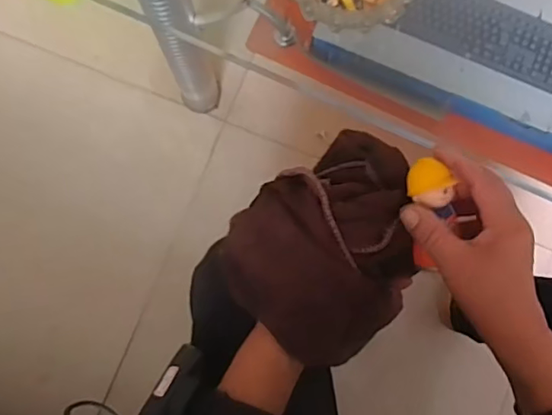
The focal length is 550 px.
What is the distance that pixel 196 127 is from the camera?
3.269 ft

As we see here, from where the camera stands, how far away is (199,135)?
0.997 meters

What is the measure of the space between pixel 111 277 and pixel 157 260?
0.086 metres

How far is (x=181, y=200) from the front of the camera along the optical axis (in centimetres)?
99.6

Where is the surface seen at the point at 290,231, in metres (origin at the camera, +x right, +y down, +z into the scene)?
(0.010, 0.016, 0.377)

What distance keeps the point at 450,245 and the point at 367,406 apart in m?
0.669

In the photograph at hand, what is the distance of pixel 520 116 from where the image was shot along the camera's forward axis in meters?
0.641

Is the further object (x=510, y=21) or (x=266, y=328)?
(x=510, y=21)

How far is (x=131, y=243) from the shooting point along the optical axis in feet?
3.279

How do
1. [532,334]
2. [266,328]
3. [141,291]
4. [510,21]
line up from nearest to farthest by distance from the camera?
[532,334] → [266,328] → [510,21] → [141,291]

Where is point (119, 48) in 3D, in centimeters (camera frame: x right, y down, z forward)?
(-26.6, -27.1, 100.7)

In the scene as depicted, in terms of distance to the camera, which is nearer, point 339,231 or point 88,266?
point 339,231

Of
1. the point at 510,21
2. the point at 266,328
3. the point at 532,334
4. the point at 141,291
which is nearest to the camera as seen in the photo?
the point at 532,334

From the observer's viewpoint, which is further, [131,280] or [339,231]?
[131,280]

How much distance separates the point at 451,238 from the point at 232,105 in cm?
68.4

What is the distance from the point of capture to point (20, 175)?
1.021m

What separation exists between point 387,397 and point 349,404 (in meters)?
0.073

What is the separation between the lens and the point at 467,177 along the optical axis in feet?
1.256

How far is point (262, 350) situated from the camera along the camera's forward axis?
0.400 m

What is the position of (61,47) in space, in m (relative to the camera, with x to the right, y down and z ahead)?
(-0.366, -0.273, 1.021)

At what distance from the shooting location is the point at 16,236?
1009 mm

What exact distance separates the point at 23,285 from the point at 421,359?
716 millimetres

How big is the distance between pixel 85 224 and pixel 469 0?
72.2cm
